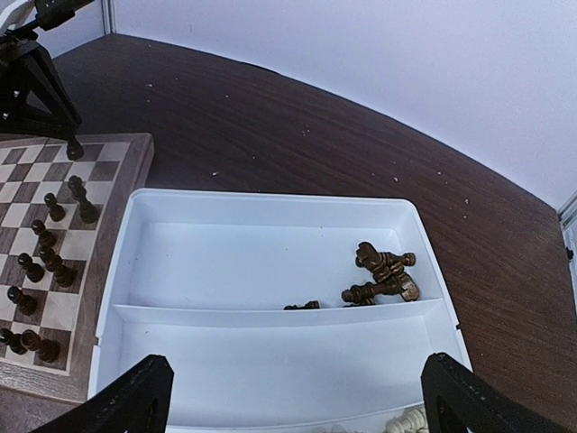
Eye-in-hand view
Question: The white two-compartment plastic tray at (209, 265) is how far from the camera? Roughly is fine. Write numbers in words.
Answer: twenty-five centimetres

Question: The board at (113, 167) is how far from the camera? Roughly is fine. Write numbers in words.
Answer: twenty-eight centimetres

Question: The pawn at (34, 272) is how far from the camera? Roughly is fine. Write numbers in words.
Answer: eighteen centimetres

Question: The dozen dark chessmen at (393, 281) is how far from the camera? Roughly is fine. Write numbers in words.
Answer: twenty-six centimetres

